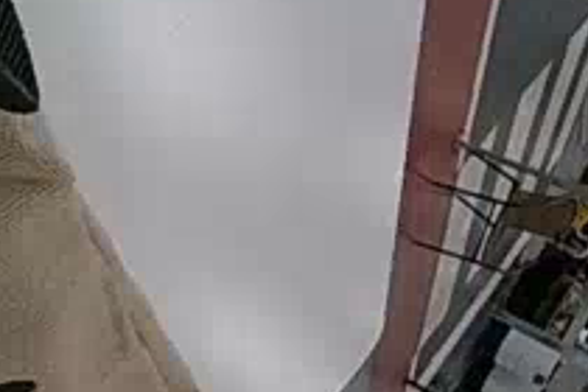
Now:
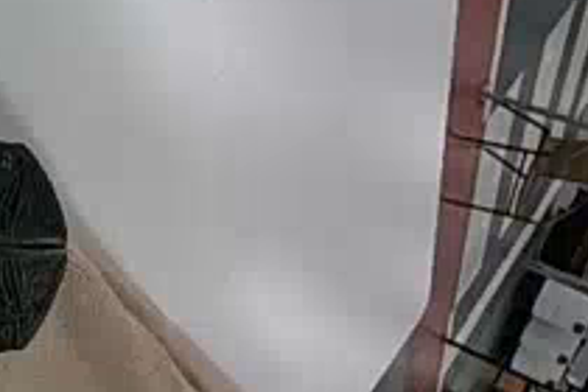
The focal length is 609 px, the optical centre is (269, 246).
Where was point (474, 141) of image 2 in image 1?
[446, 187]
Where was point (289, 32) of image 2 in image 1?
[260, 68]
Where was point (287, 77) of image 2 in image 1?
[255, 108]
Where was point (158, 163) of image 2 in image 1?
[130, 174]
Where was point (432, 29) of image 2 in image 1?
[396, 77]
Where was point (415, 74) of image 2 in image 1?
[378, 116]
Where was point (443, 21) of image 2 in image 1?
[407, 70]
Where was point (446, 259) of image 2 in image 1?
[413, 300]
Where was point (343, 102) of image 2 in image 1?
[307, 135]
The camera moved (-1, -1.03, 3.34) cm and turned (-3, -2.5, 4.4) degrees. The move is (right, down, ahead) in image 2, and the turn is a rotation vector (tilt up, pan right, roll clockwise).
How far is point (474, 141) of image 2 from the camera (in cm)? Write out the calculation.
Same point in image 1: (446, 187)
Lens distortion: small
Without the rotation = (446, 187) rotated by (3, 2.5, -4.4) degrees = (470, 139)
Parallax in x = 470 − 474 = -4 px, too small to triangulate
Depth by eye ≈ 357.6 cm
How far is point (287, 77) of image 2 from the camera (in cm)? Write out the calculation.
Same point in image 1: (255, 108)
Lens distortion: small
Without the rotation = (255, 108) rotated by (3, 2.5, -4.4) degrees = (270, 75)
Parallax in x = 270 − 287 = -17 px
Pixels from centre = 270 − 269 = 1 px
Depth = (focal length × move right − pixels from centre × move ahead) ÷ parallax = (609 × (-1) − 1 × 3.34) ÷ (-17) = (-609 − 3.34) ÷ (-17) = -612.34 ÷ (-17) = 36.0 cm
